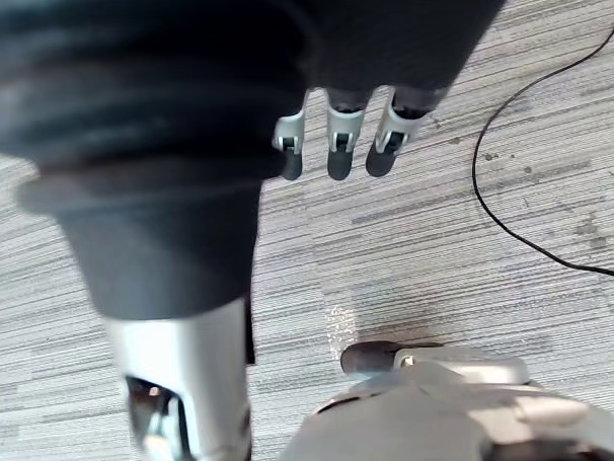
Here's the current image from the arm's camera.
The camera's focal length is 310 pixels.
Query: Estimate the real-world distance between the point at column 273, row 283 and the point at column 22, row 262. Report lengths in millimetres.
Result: Roughly 730 mm.
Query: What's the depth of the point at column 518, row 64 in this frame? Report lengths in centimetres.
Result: The point at column 518, row 64 sits about 58.4 cm away.
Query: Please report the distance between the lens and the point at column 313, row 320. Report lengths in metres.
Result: Maybe 0.545 m.
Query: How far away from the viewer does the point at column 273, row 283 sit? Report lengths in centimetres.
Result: Somewhere near 57.7 cm.
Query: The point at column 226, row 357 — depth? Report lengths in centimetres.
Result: It's roughly 5.9 cm from the lens.
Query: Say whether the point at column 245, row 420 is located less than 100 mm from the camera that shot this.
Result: yes
